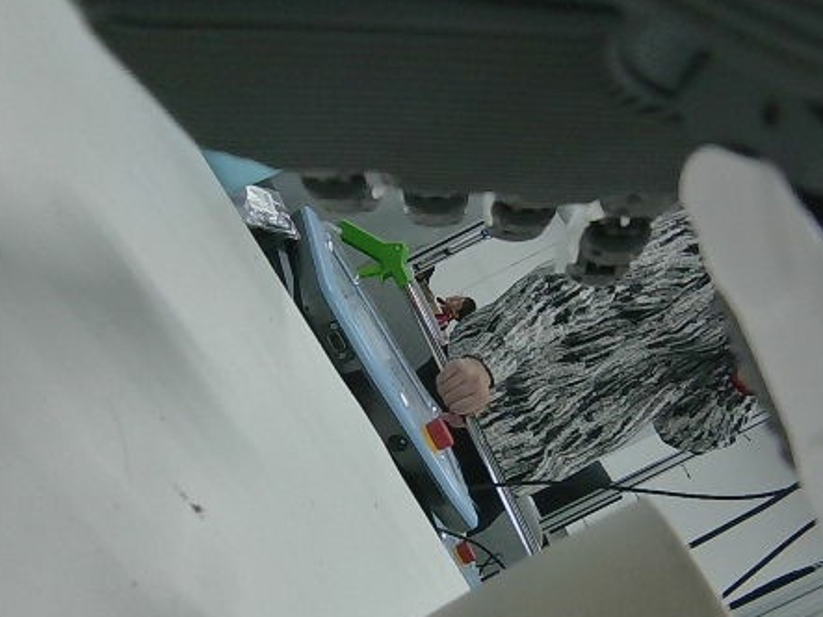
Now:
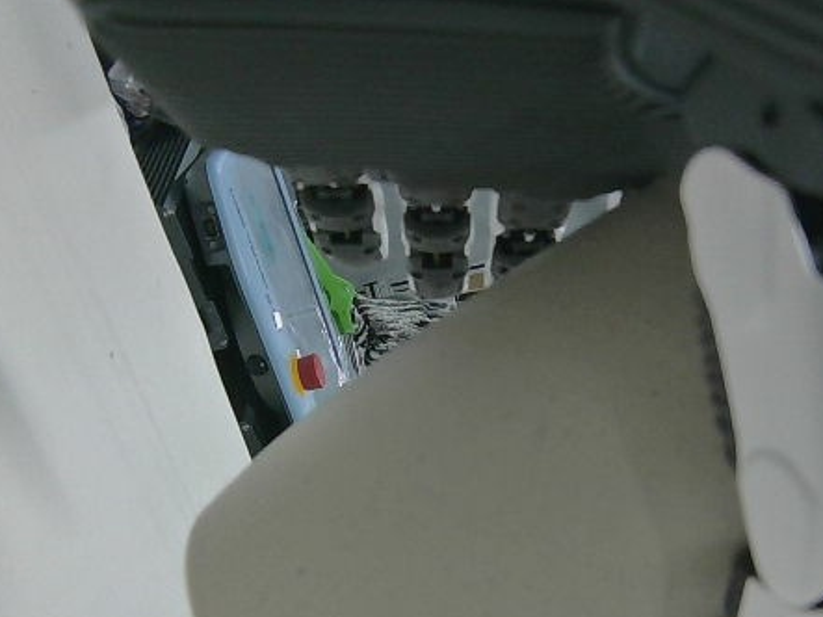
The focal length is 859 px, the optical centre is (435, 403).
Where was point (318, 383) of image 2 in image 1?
[447, 442]
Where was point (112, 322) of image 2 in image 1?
[364, 476]
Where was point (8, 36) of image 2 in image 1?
[247, 282]
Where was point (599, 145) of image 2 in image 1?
on the gripper
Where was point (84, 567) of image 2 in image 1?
out of view
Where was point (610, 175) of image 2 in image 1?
on the gripper
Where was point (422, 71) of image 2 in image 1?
on the gripper
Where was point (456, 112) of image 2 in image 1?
on the gripper
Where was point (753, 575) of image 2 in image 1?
on the gripper
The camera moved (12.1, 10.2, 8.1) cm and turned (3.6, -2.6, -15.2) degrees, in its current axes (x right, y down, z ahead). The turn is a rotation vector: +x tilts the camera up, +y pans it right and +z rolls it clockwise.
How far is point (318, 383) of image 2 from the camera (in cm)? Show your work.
Match in image 1: (447, 442)
Lens distortion: small
With the camera's turn undone = (447, 442) rotated by (-3.6, 2.6, 15.2) degrees = (468, 503)
Disparity in x = 468 − 318 = 150 px
Pixels from centre = 468 − 435 = 33 px
Depth = (focal length × move right − pixels from centre × move ahead) ÷ disparity = (859 × 12.1 − 33 × 8.1) ÷ 150 = (10393.9 − 267.3) ÷ 150 = 10126.6 ÷ 150 = 67.5 cm
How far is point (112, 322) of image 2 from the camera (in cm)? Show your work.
Match in image 1: (364, 476)
Lens distortion: small
With the camera's turn undone = (364, 476) rotated by (-3.6, 2.6, 15.2) degrees = (379, 514)
Disparity in x = 379 − 112 = 267 px
Pixels from centre = 379 − 435 = -56 px
Depth = (focal length × move right − pixels from centre × move ahead) ÷ disparity = (859 × 12.1 − (-56) × 8.1) ÷ 267 = (10393.9 − (-453.6)) ÷ 267 = 10847.5 ÷ 267 = 40.6 cm
